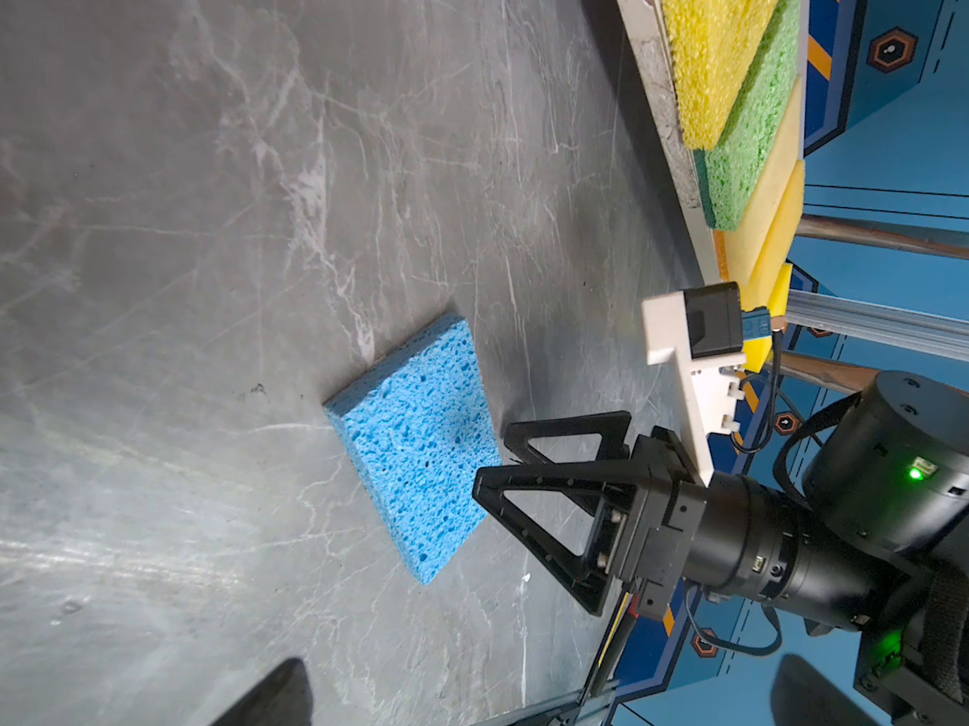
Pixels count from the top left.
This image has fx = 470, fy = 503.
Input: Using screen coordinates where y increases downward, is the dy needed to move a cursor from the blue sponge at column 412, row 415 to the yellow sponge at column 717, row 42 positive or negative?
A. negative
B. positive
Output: A. negative
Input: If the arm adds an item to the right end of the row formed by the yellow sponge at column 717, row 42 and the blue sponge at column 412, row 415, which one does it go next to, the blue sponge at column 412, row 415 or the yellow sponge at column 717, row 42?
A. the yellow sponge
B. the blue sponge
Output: A. the yellow sponge
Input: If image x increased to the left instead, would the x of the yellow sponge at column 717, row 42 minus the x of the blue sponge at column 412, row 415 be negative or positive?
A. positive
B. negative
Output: B. negative
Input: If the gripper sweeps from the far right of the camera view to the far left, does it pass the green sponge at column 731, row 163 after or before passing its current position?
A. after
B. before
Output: B. before
